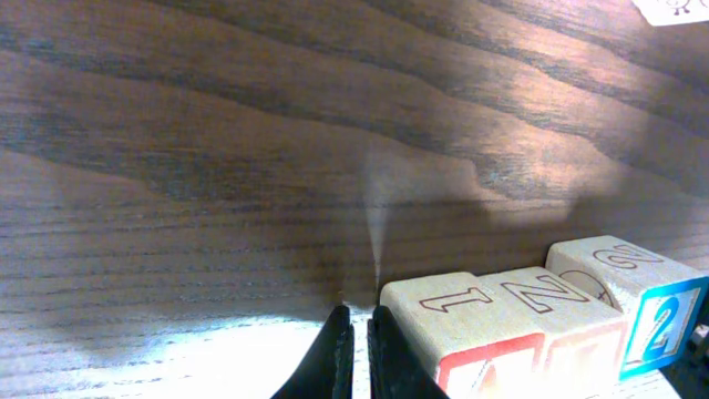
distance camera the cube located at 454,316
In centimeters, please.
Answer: 8.5 cm.
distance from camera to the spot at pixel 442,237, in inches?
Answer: 4.1 in.
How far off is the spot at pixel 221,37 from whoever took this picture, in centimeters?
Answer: 7.0 cm.
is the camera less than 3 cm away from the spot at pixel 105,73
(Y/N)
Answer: N.
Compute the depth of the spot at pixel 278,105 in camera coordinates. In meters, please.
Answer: 0.077 m.
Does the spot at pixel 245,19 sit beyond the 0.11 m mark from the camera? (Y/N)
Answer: N.
